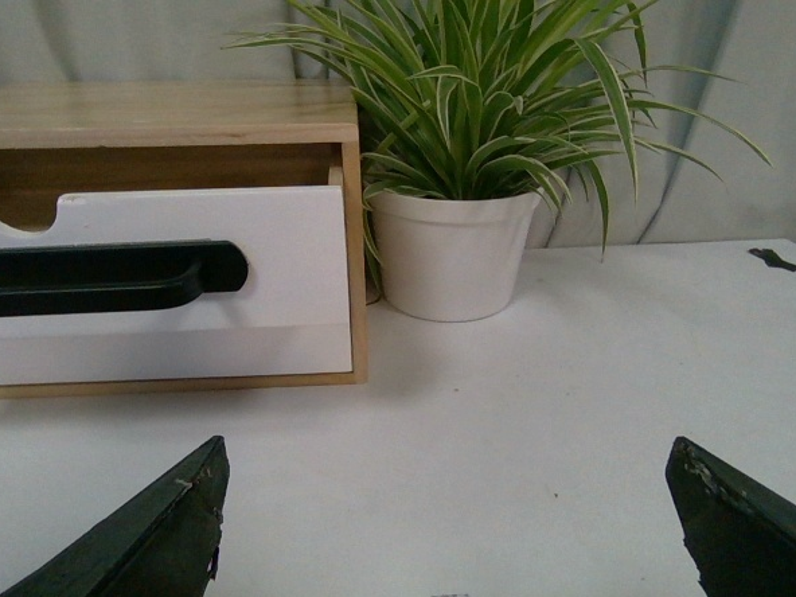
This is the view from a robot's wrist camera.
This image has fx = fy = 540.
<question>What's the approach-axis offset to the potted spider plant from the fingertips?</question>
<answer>0.390 metres</answer>
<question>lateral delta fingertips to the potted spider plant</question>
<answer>0.046 metres right</answer>
